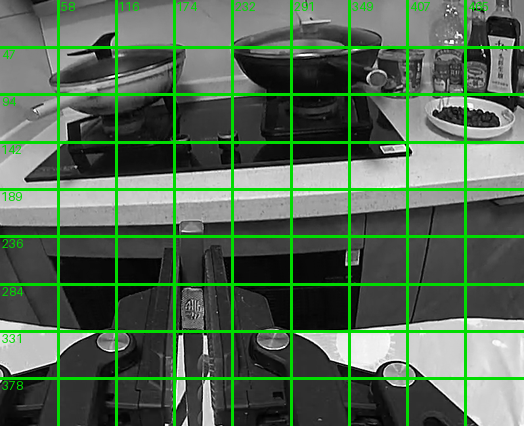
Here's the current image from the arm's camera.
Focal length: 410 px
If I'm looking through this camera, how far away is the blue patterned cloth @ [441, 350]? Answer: 410mm
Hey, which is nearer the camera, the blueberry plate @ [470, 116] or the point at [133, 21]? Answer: the blueberry plate @ [470, 116]
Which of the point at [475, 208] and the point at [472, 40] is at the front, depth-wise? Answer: the point at [475, 208]
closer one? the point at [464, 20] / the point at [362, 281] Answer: the point at [362, 281]
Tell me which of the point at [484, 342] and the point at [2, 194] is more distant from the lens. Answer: the point at [2, 194]
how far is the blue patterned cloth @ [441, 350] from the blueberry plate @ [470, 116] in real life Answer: 536mm
